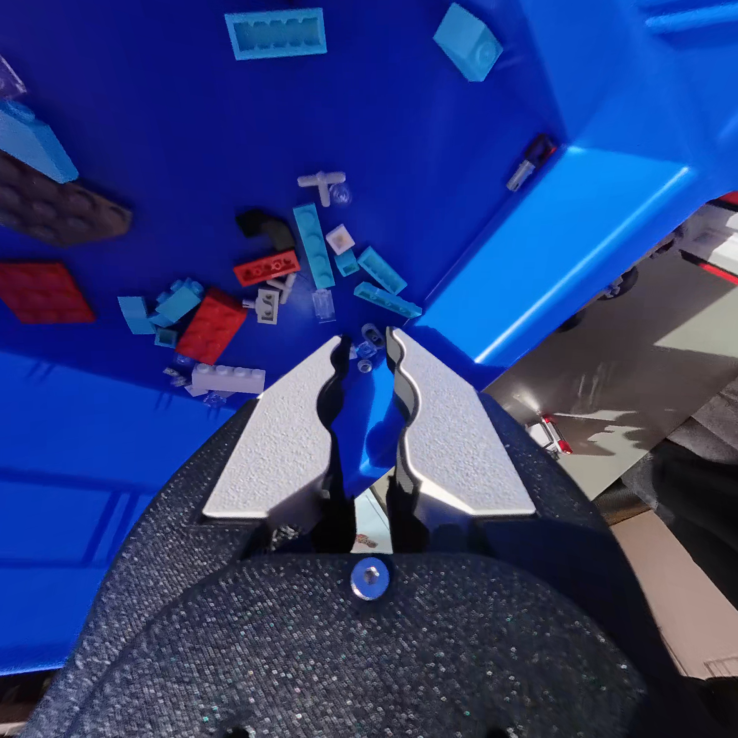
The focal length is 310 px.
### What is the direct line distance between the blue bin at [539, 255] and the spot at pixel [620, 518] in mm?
3724 mm

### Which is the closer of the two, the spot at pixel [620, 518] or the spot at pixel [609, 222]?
the spot at pixel [609, 222]

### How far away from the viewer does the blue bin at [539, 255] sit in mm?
105 mm

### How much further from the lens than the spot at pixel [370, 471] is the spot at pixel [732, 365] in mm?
86 mm

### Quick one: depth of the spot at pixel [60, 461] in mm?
118 mm

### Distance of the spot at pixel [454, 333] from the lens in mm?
127 mm

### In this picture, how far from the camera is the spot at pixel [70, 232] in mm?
101 mm

